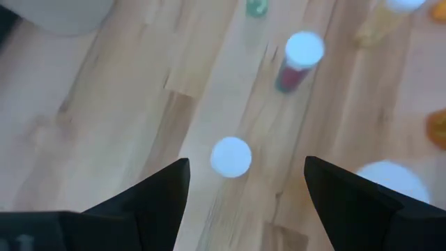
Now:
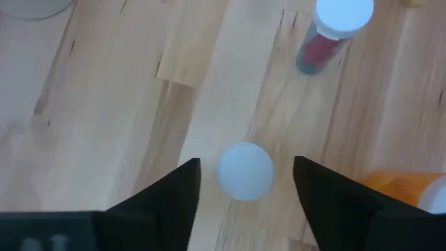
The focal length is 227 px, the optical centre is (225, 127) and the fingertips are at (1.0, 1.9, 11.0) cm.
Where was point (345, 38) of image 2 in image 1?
[305, 70]
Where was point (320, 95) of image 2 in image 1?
[292, 110]
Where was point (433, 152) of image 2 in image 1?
[375, 156]
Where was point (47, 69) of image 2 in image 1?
[72, 76]
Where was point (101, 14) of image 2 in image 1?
[122, 37]
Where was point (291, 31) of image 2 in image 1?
[272, 60]
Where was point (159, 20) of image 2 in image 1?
[169, 44]
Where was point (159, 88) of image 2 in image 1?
[167, 97]
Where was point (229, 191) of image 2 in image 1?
[220, 169]
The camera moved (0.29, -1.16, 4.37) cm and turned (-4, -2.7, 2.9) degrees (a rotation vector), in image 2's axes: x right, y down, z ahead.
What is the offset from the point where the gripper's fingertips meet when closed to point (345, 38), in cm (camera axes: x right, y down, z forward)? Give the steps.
In image 1: (305, 70)
Lens distortion: small
Corrected for the turn = (305, 70) rotated by (4, 2.7, -2.9) degrees = (316, 47)
Shift in x = 316 - 345 = -29 px
Pixels from centre = 316 - 225 = 91 px
Depth = (focal length * move right - pixels from centre * move ahead) / shift = (227 * 0.29 - 91 * 4.37) / (-29) = (65.83 - 397.67) / (-29) = -331.84 / (-29) = 11.4 cm
Right of the camera = (x - centre x) * depth / focal length = (345 - 225) * 11.4 / 227 = 6.0 cm
Down from the camera = (y - centre y) * depth / focal length = (38 - 127) * 11.4 / 227 = -4.5 cm
Offset = (right, down, depth) - fingertips = (6.0, -4.5, 11.4) - (1.0, 1.9, 11.0) = (5.0, -6.4, 0.4) cm
Between the fingers? no
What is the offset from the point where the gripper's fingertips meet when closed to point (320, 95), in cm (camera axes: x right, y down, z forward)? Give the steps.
In image 1: (292, 110)
Lens distortion: small
Corrected for the turn = (292, 110) rotated by (4, 2.7, -2.9) degrees = (303, 90)
Shift in x = 303 - 320 = -17 px
Pixels from centre = 303 - 225 = 78 px
Depth = (focal length * move right - pixels from centre * move ahead) / shift = (227 * 0.29 - 78 * 4.37) / (-17) = (65.83 - 340.86) / (-17) = -275.03 / (-17) = 16.2 cm
Right of the camera = (x - centre x) * depth / focal length = (320 - 225) * 16.2 / 227 = 6.8 cm
Down from the camera = (y - centre y) * depth / focal length = (95 - 127) * 16.2 / 227 = -2.3 cm
Offset = (right, down, depth) - fingertips = (6.8, -2.3, 16.2) - (1.0, 1.9, 11.0) = (5.8, -4.2, 5.2) cm
Between the fingers? no
